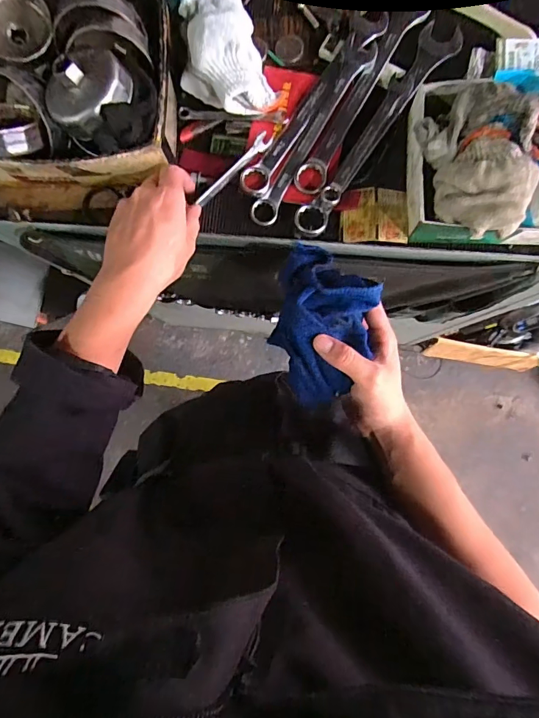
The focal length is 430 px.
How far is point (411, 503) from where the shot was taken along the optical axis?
0.395 meters

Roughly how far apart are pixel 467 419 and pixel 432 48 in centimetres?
118.2

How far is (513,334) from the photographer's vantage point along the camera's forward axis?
119.8cm

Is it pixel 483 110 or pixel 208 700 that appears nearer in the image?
pixel 208 700

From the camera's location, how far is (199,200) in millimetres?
454

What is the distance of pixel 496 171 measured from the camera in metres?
0.369

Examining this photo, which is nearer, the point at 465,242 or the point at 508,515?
the point at 465,242

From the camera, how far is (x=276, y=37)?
48.3 cm

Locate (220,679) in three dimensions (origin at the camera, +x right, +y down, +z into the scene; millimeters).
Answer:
(-18, 118, 158)

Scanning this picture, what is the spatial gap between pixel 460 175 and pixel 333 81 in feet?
0.594

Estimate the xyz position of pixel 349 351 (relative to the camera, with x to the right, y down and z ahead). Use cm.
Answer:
(6.9, -0.7, 37.2)

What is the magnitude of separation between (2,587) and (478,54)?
59.9 cm

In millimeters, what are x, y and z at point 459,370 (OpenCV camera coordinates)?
(605, 38, 1371)

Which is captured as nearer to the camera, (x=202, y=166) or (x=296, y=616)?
(x=296, y=616)

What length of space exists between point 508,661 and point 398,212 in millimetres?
383

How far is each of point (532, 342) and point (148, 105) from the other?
120.9 centimetres

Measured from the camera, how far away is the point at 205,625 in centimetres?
16.4

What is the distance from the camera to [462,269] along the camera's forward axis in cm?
47.7

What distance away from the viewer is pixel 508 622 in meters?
0.236

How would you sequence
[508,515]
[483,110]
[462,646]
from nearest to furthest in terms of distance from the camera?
[462,646] < [483,110] < [508,515]

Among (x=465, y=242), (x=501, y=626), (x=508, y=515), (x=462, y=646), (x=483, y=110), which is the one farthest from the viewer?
(x=508, y=515)

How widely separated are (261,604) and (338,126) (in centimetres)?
44.4

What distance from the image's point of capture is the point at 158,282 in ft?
1.242
